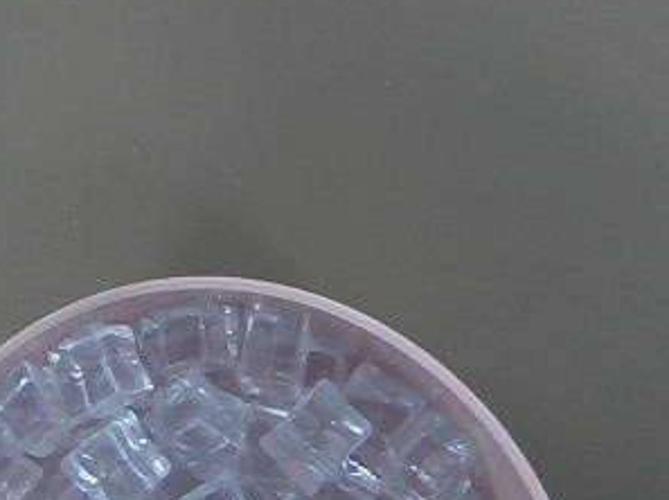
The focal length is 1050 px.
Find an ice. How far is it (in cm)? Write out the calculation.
Position in the image: (323, 431)
Opposite edges: (287, 470), (350, 407)
Size in pixels = √((350 − 287)² + (470 − 407)²) = 89 px
Actual size ≈ 2.8 cm
Depth = focal length × actual size ÷ size in pixels = 1050 × 2.8 ÷ 89 = 33.0 cm
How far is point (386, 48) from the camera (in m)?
0.384
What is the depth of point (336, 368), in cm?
32.2
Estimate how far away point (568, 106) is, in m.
0.373
